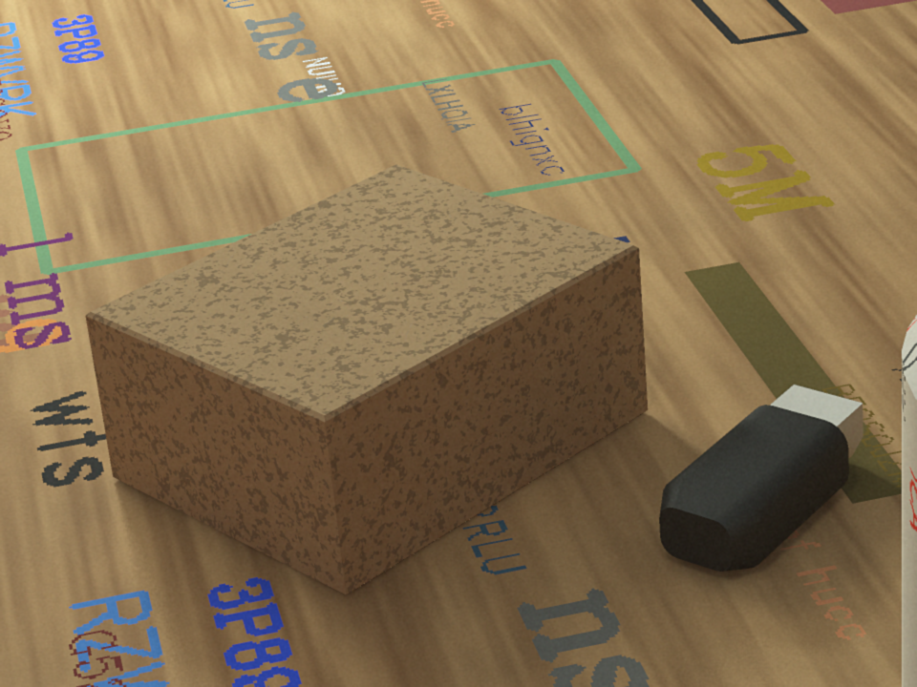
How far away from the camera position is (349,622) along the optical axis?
0.477 meters

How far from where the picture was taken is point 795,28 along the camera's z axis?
0.719 metres

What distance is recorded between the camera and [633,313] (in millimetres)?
523

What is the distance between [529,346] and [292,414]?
5.5 cm

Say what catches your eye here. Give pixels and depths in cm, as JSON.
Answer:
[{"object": "box", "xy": [371, 370], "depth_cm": 48.0}]

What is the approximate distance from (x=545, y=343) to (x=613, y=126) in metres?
0.175

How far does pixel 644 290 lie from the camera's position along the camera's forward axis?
0.586 m

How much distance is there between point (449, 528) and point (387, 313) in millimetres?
44

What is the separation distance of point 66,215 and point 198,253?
1.79 inches

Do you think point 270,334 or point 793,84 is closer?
point 270,334

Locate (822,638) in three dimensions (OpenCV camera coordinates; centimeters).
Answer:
(6.5, 5.3, 46.0)

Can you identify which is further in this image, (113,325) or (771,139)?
(771,139)

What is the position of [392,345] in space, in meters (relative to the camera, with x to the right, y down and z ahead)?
(-0.013, 0.000, 0.488)

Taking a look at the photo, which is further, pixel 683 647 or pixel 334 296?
pixel 334 296

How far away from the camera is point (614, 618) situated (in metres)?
0.471

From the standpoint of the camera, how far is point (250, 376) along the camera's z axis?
482 mm

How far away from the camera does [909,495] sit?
1.084ft

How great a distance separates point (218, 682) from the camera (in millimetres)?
464
